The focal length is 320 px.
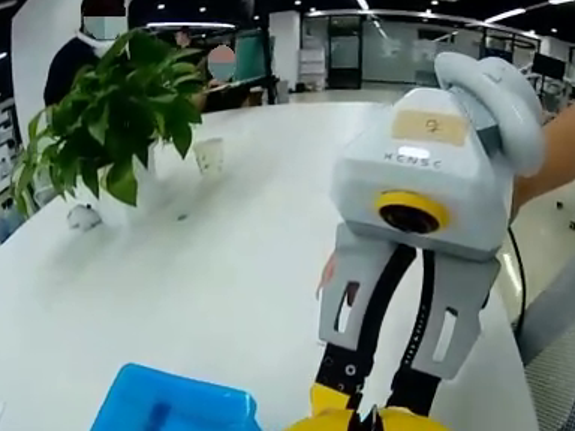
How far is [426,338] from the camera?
5.01 inches

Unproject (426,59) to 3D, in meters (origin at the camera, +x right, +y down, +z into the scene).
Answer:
(2.480, -3.214, 5.283)

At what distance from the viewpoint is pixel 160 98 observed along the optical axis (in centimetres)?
44.2

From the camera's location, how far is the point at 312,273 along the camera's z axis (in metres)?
0.37

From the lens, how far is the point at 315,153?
77.9 cm

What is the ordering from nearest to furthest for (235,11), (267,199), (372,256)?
(372,256), (267,199), (235,11)

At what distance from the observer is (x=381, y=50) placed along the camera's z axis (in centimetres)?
552.6

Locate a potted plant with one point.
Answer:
(119, 101)

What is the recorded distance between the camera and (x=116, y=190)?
45.7 cm

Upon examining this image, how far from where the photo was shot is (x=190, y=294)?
36.6 centimetres

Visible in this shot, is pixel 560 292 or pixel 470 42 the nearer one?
pixel 560 292

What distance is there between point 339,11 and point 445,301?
6752 mm

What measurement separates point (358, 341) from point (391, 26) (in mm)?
6638

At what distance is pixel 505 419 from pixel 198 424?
0.25 meters

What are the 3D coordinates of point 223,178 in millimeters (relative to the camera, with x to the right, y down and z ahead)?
(-143, -83, 695)

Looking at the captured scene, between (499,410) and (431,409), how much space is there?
0.195 ft

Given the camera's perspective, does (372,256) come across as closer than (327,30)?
Yes

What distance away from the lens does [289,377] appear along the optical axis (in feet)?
0.81
